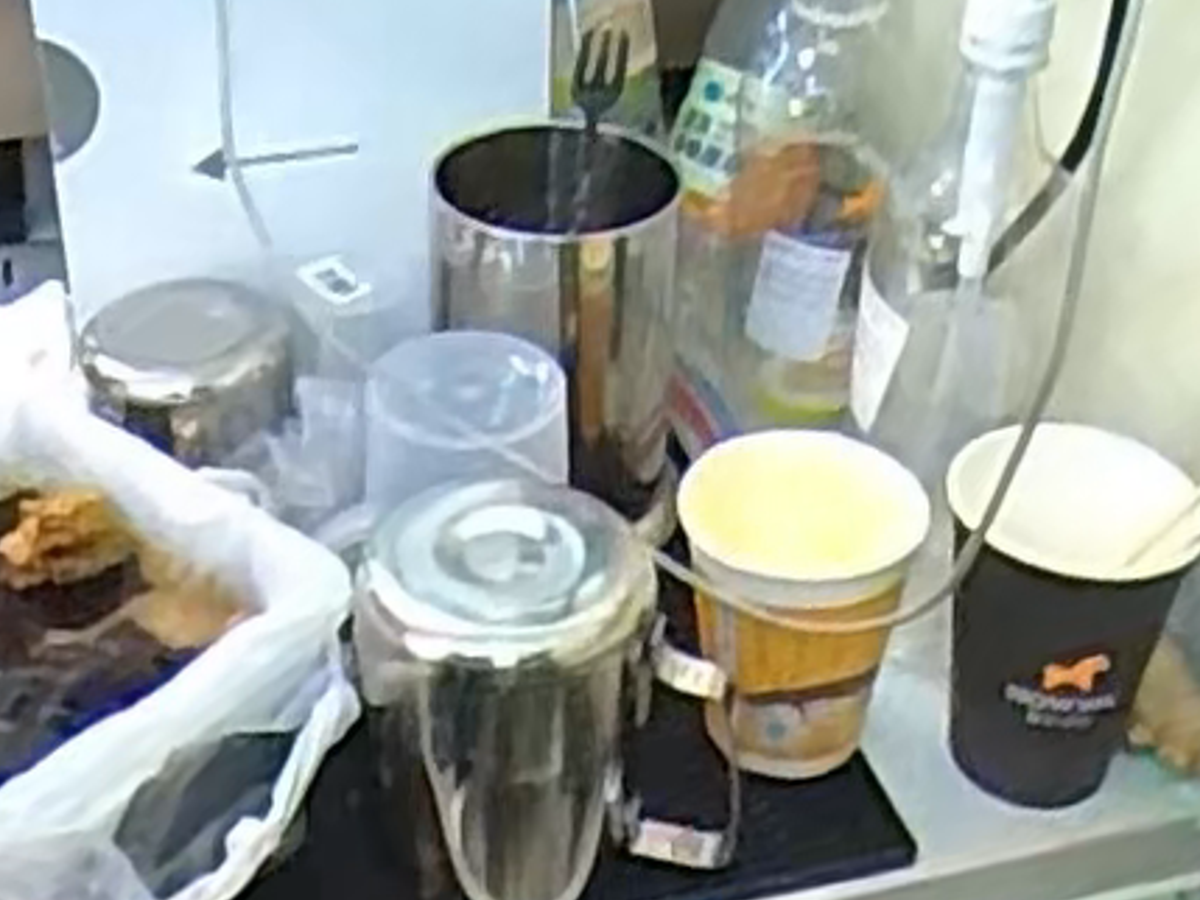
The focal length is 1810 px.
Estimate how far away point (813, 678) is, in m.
0.622
